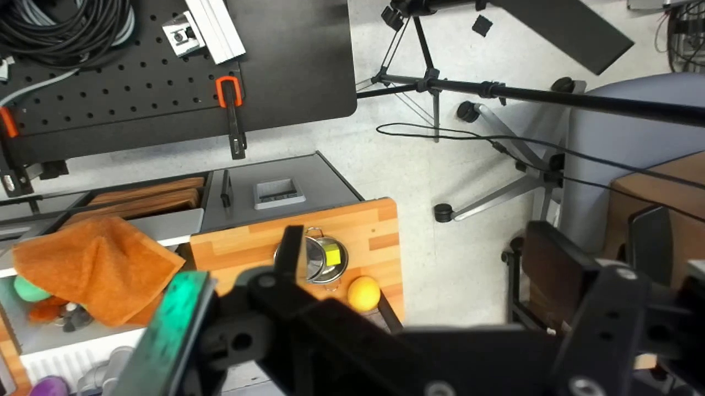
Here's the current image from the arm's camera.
- Depth estimate for pixel (308, 151), please. Round it. Tell me briefly.
- About 127 cm.
- Depth estimate for pixel (540, 175), please. Round it. Tell me briefly.
- About 132 cm.
- Depth estimate for pixel (157, 262), please. Round it. Tell me briefly.
- About 71 cm.
- Depth estimate for pixel (111, 36), please. Round it. Tell me briefly.
- About 45 cm.
- Depth estimate for pixel (515, 59), please. Round it. Tell me briefly.
- About 134 cm.
- Depth estimate for pixel (79, 141), please. Round it. Tell me briefly.
- About 50 cm.
